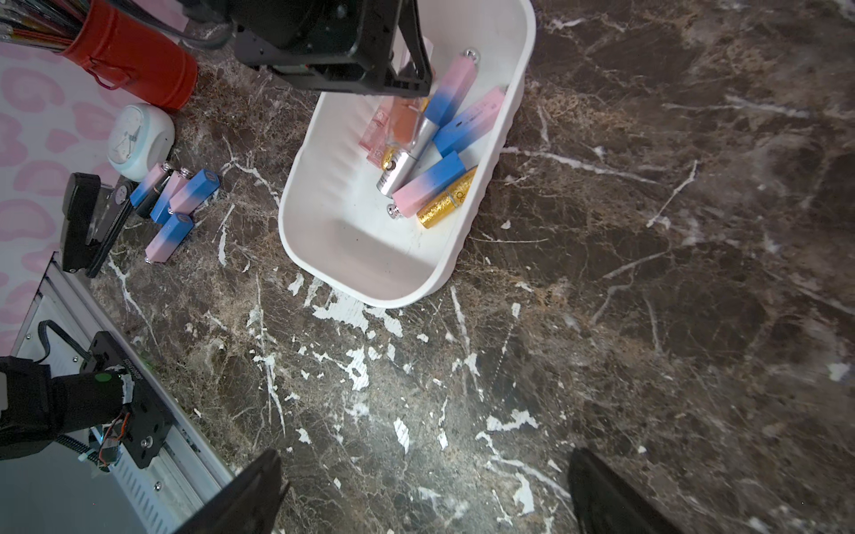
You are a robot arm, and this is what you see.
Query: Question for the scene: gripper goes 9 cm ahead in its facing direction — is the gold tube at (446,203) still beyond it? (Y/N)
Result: Y
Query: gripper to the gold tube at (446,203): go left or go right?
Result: For the gold tube at (446,203), it's right.
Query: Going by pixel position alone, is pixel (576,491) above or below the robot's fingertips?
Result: In the camera image, pixel (576,491) is below the robot's fingertips.
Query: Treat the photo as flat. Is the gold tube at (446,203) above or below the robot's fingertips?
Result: In the photo, the gold tube at (446,203) is above the robot's fingertips.
